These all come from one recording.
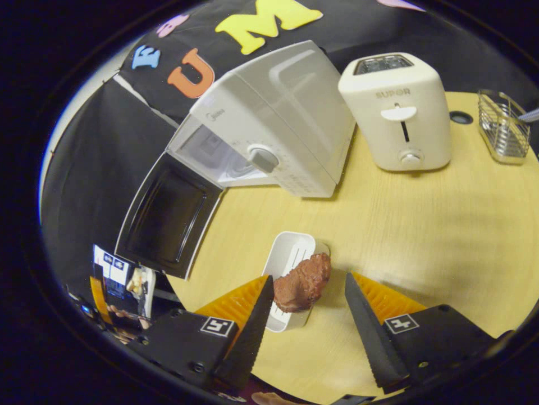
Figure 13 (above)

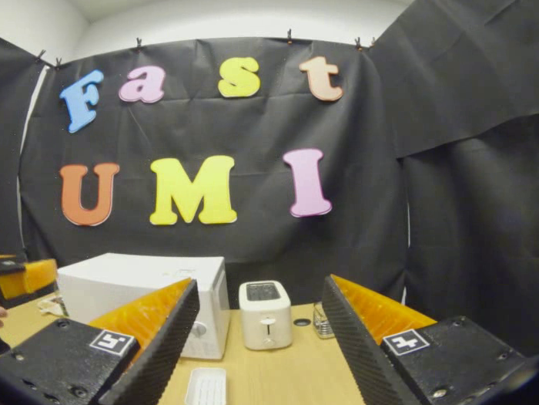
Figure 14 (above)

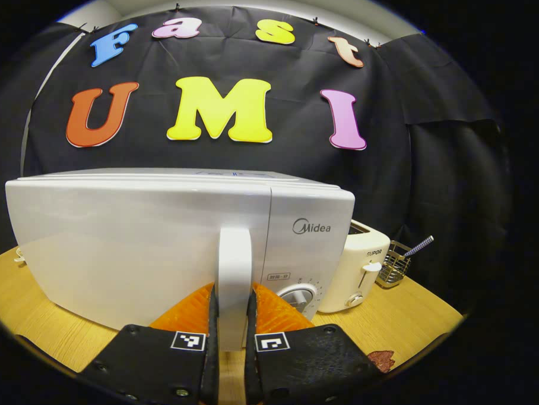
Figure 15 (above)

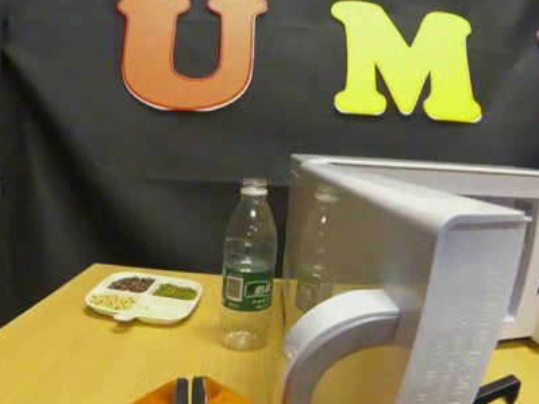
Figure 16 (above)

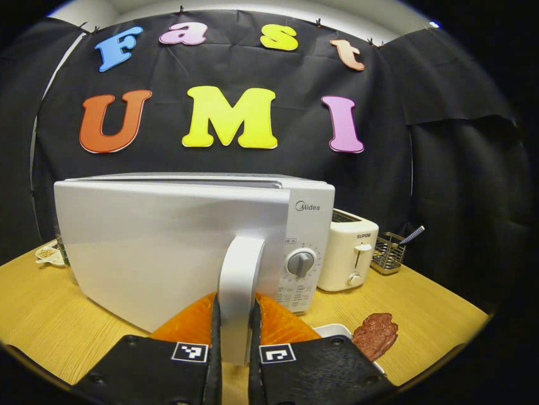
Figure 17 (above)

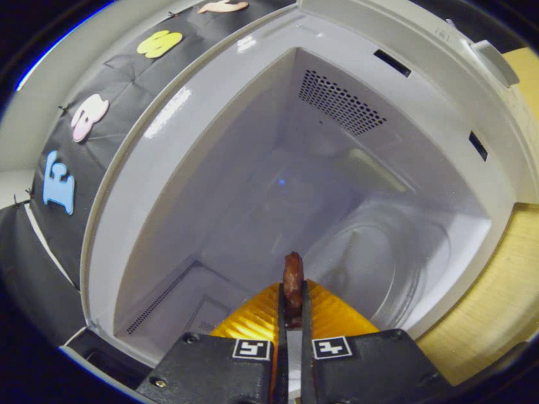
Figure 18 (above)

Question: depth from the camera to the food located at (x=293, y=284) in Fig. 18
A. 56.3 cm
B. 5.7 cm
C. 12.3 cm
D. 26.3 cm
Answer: C

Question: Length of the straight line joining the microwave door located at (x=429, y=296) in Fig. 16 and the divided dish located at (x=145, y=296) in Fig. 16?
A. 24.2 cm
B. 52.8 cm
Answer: B

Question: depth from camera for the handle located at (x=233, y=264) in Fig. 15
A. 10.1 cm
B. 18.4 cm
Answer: A

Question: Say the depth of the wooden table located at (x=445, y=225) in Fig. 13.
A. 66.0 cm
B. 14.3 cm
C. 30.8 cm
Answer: B

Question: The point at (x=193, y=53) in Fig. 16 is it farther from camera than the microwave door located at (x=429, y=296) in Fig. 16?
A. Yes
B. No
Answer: A

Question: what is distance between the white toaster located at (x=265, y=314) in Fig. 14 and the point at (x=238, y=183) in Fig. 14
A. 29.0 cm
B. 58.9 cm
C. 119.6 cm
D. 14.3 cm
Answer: B

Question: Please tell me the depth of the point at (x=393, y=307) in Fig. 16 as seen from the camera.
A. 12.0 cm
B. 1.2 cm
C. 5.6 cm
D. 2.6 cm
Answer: A

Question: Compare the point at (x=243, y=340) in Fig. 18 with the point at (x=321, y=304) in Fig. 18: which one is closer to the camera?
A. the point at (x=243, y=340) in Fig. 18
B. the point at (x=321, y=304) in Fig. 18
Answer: A

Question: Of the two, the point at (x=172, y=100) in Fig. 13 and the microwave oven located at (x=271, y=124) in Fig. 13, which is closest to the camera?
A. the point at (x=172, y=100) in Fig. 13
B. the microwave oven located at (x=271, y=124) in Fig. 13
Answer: B

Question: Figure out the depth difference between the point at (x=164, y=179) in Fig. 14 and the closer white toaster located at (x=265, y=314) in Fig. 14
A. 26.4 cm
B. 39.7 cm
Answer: B

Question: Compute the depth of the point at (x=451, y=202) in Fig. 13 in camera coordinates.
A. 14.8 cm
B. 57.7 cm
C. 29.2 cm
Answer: A

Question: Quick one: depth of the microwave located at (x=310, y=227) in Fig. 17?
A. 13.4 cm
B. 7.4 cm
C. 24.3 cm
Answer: C

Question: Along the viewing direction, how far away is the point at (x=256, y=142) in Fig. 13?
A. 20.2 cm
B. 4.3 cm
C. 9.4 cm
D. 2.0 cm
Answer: A

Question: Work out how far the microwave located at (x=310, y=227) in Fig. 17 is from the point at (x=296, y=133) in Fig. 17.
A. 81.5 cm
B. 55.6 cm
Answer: B

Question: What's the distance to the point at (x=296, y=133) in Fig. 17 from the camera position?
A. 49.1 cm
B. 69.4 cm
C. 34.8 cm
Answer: B

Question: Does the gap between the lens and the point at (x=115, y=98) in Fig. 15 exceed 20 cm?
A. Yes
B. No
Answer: A

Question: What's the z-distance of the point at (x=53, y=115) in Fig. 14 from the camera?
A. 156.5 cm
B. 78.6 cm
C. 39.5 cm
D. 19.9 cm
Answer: B

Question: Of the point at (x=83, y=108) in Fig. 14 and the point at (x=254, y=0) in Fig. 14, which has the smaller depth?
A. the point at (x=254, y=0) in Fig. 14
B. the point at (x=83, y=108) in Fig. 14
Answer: B

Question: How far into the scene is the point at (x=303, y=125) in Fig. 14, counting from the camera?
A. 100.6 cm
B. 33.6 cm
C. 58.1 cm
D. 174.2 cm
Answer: A

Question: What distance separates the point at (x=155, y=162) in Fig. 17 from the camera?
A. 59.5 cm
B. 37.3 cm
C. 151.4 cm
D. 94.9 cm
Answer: A

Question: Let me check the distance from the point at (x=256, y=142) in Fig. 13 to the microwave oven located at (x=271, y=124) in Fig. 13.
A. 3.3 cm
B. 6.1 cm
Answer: A

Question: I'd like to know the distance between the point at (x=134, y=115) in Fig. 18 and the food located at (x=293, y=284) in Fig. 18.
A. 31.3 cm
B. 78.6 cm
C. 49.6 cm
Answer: B

